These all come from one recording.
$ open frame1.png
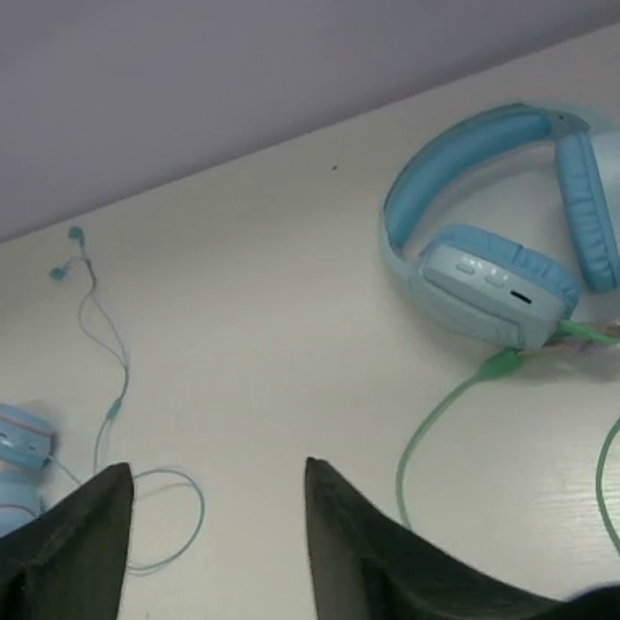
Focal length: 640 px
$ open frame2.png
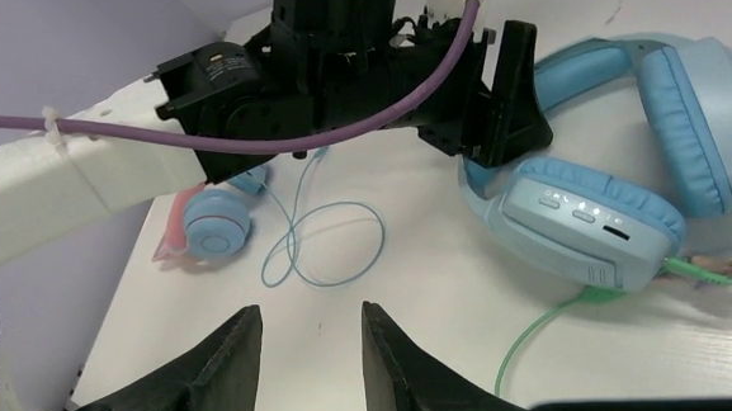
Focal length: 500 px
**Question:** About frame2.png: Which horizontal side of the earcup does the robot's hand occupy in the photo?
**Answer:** right

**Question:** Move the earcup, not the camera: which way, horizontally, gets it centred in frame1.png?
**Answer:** left

